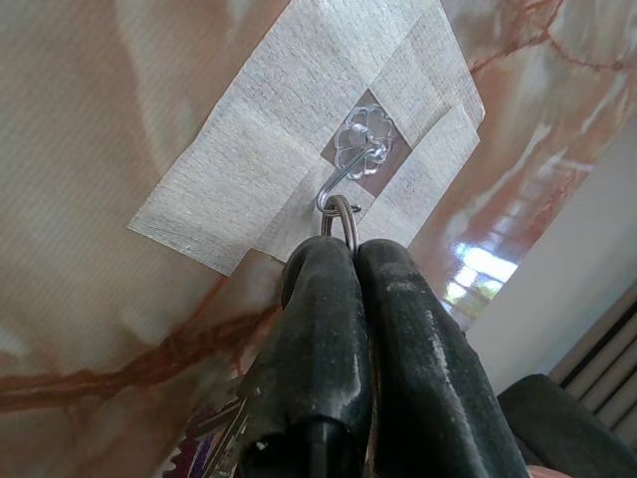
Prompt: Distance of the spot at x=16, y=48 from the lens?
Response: Maybe 6.9 cm.

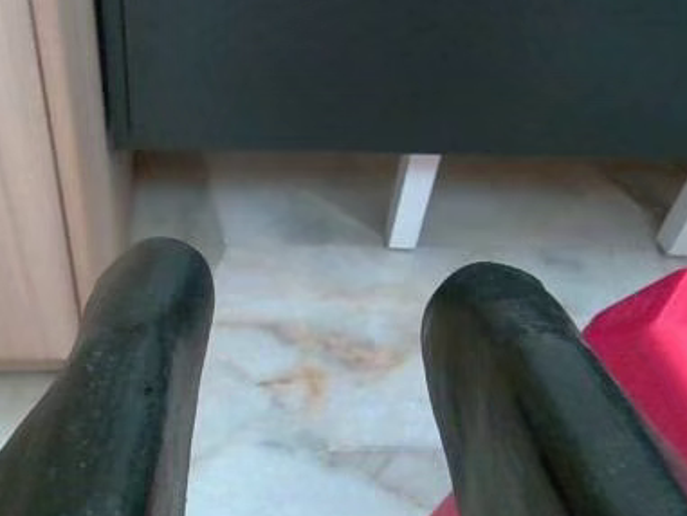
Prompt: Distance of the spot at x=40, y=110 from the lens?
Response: Maybe 50.6 cm.

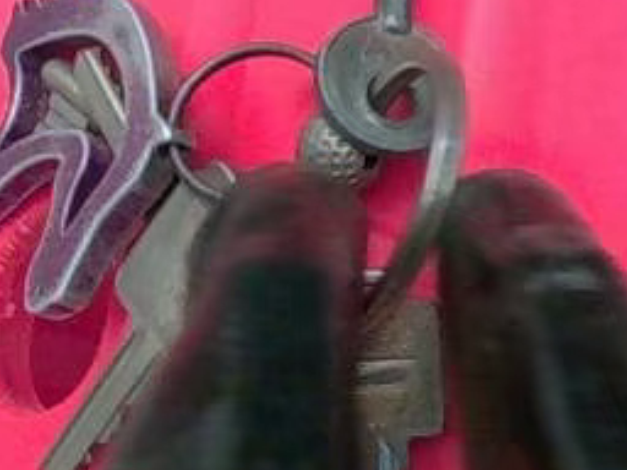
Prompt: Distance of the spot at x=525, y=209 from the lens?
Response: Maybe 9.1 cm.

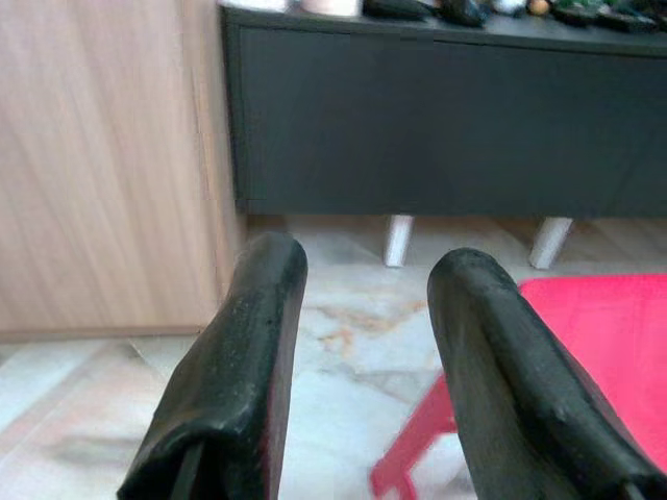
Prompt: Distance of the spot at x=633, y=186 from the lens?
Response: Maybe 90.0 cm.

